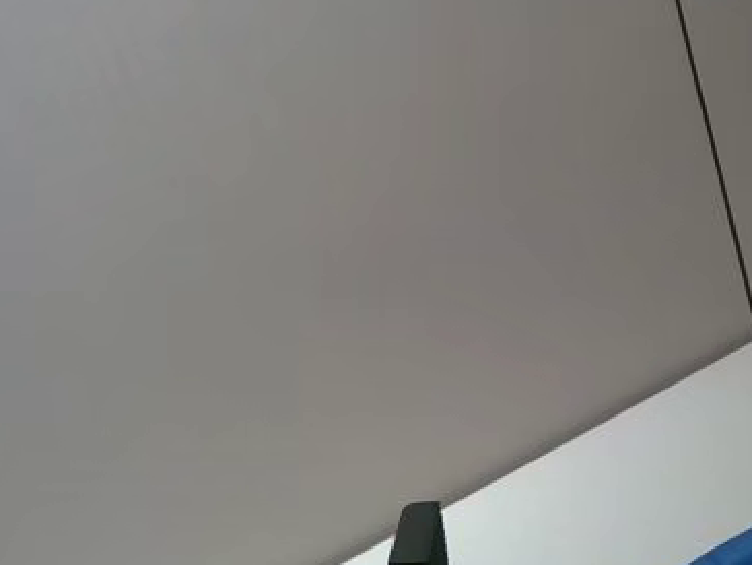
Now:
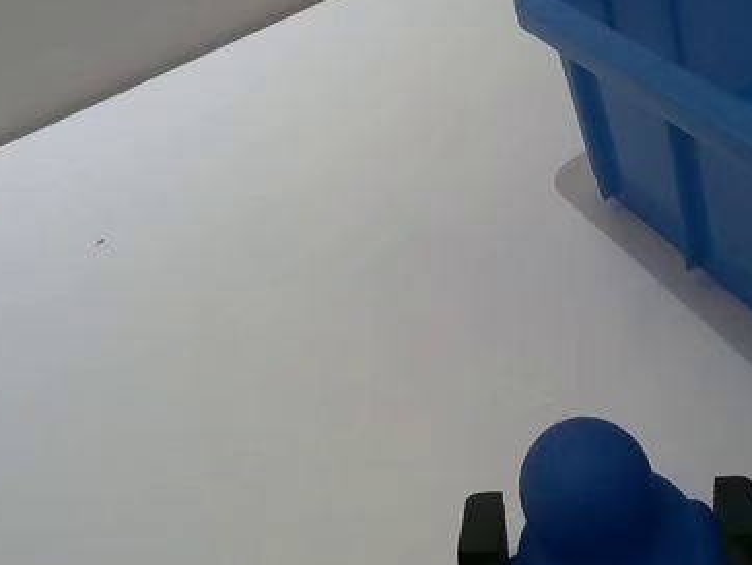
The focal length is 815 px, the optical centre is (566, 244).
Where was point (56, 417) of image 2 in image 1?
out of view
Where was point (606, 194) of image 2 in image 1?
out of view
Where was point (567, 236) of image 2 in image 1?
out of view
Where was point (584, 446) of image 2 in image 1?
out of view
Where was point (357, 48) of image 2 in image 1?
out of view
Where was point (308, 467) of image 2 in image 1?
out of view
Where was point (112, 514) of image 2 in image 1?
out of view
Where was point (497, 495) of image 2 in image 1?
out of view
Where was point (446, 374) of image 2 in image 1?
out of view
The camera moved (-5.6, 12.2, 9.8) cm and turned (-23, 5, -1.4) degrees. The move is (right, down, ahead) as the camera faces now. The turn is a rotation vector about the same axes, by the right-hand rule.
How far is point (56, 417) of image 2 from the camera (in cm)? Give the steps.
In image 1: out of view, so can't triangulate
Estimated depth ≈ 24.4 cm
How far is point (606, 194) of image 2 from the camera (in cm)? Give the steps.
In image 1: out of view, so can't triangulate
Estimated depth ≈ 26.2 cm
